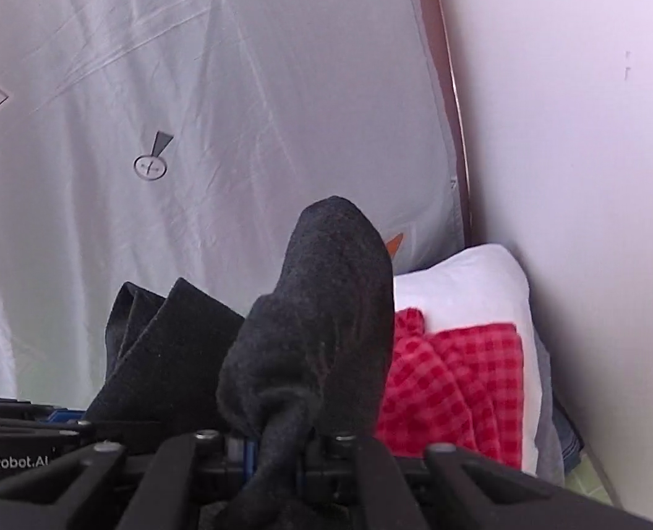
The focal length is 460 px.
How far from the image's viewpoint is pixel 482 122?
0.388 meters

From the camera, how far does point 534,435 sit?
13.23 inches

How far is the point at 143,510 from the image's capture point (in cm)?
5.9

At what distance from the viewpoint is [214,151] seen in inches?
14.48

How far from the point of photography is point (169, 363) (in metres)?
0.159

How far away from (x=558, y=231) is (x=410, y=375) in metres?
0.176

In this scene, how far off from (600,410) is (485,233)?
0.775 feet

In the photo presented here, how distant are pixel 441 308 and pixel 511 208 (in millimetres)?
125

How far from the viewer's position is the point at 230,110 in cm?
34.6

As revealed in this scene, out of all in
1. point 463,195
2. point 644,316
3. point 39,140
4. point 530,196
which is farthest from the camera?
point 463,195

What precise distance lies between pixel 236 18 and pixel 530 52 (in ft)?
0.670

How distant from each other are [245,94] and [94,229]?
193 millimetres

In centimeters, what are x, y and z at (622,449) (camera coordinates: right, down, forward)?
(31.1, 17.9, 37.6)

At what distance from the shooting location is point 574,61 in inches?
8.98

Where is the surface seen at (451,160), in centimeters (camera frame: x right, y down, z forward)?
(12.6, -10.5, 44.3)

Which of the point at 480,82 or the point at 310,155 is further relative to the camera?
the point at 310,155

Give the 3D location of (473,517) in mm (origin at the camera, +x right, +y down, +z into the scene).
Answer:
(24, 38, 61)

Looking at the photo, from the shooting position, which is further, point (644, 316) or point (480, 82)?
point (480, 82)

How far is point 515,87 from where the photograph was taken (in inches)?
12.09

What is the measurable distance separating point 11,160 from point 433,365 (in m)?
0.381

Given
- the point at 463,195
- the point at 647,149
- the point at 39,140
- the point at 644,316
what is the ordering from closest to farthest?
the point at 647,149 → the point at 644,316 → the point at 39,140 → the point at 463,195

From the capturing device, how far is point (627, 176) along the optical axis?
23.5 centimetres

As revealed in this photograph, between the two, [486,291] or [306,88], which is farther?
[486,291]
